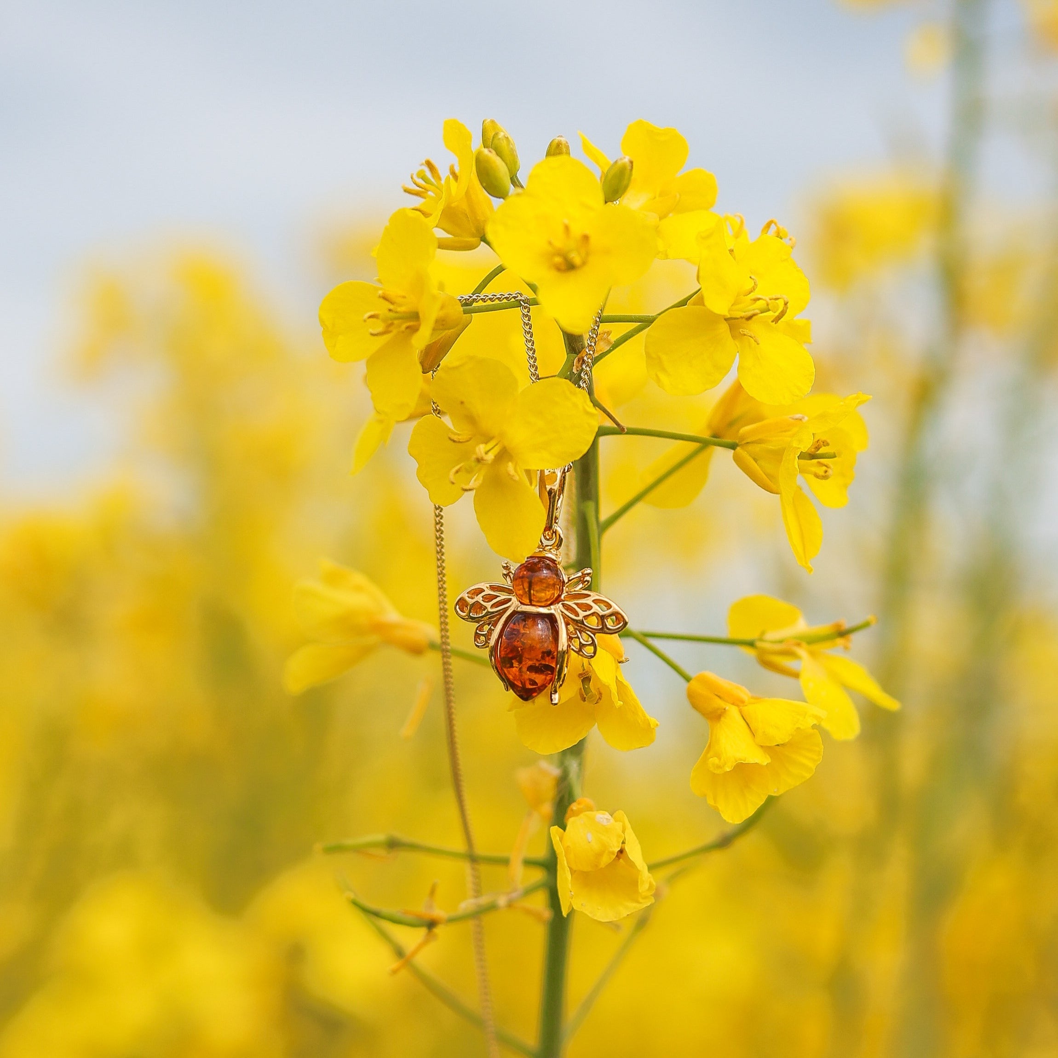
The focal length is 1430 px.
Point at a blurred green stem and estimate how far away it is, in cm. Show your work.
Pixel: (417, 847)
Endpoints: (322, 844), (542, 861)
Apparent size = √((542 - 322)² + (861 - 844)²) = 221 px
Actual size ≈ 2.7 cm
Distance = focal length · actual size / apparent size = 1430 · 2.7 / 221 = 17.5 cm
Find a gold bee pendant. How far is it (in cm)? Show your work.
Pixel: (540, 615)
Endpoints: (519, 695), (563, 471)
Apparent size = √((563 - 519)² + (695 - 471)²) = 228 px
Actual size ≈ 2.5 cm
Distance = focal length · actual size / apparent size = 1430 · 2.5 / 228 = 15.7 cm
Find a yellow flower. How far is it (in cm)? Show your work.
Pixel: (392, 324)
Endpoints: (362, 466), (411, 209)
Apparent size = √((411 - 362)² + (466 - 209)²) = 262 px
Actual size ≈ 2.8 cm
Distance = focal length · actual size / apparent size = 1430 · 2.8 / 262 = 15.3 cm
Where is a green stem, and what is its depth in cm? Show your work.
Pixel: (762, 640)
Endpoints: (629, 634), (874, 623)
Apparent size = √((874 - 629)² + (634 - 623)²) = 245 px
Actual size ≈ 2.9 cm
Distance = focal length · actual size / apparent size = 1430 · 2.9 / 245 = 16.9 cm
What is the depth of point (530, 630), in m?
0.151
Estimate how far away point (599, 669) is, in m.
0.149
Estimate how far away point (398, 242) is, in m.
0.150
